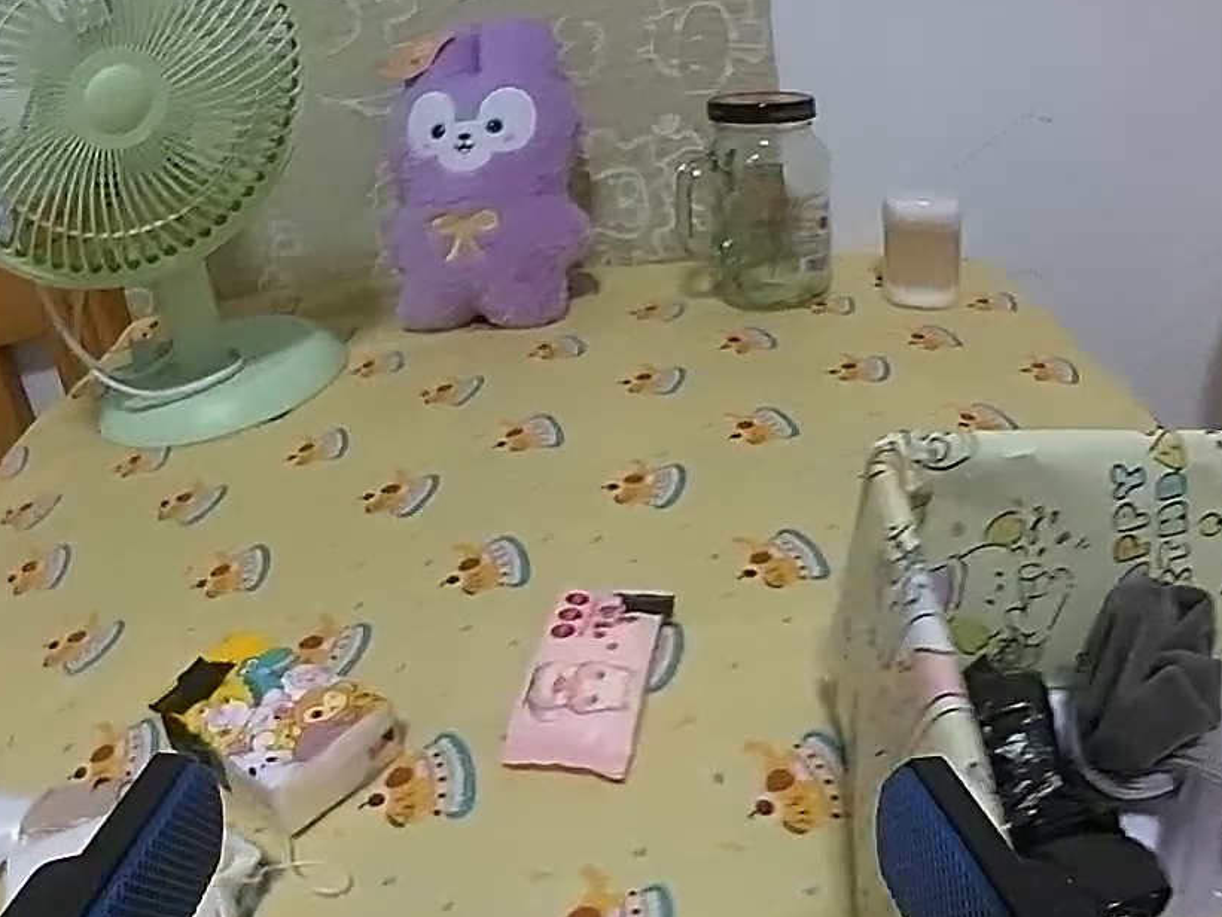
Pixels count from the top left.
Comparing the purple plush toy with the pink tissue pack, is it an error to call the purple plush toy the larger one?
no

Does moving the fabric storage box located at x=996, y=545 to the image centre require increasing its x-coordinate?
no

If a robot that mixes up left and right were told to grab the one on the right in this view, which of the purple plush toy or the green fan would it grab?
the green fan

Suppose the green fan is rotated so it points at the purple plush toy. Does it then point left or right in the camera's view?
right

If only a small saucer is free to put one down on, which would fit on it more easily, the pink tissue pack or the purple plush toy?
the pink tissue pack

To stretch a string straight from the camera to one object, which needs the longer string, the green fan or the purple plush toy?
the purple plush toy

